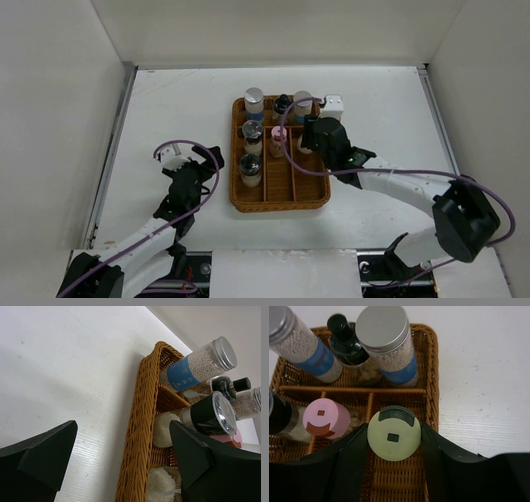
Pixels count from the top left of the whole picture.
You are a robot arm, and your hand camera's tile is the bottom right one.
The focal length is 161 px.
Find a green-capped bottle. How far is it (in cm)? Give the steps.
Pixel: (394, 437)
Endpoints: (394, 405), (394, 461)
Span in pixels = 461 − 405 = 56 px
Actual span ≈ 4.3 cm
Depth = focal length × actual span / span in pixels = 161 × 4.3 / 56 = 12.4 cm
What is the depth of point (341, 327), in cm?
18.8
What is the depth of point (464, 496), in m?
0.052
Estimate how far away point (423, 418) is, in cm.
28.4
